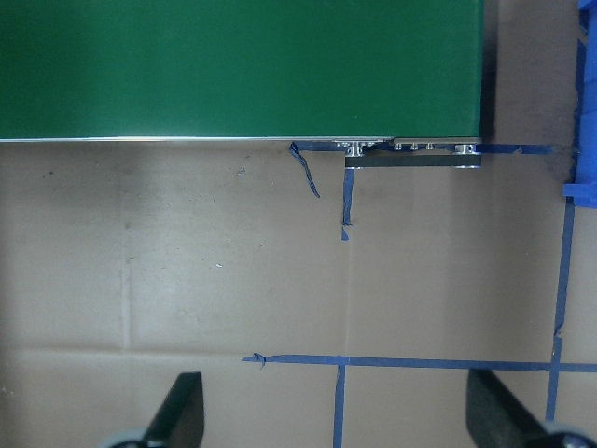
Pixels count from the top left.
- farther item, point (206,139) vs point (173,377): Point (173,377)
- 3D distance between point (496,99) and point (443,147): 112 mm
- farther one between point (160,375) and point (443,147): Point (160,375)
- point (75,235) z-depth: 489 mm
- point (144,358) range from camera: 502 mm
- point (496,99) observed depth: 457 mm
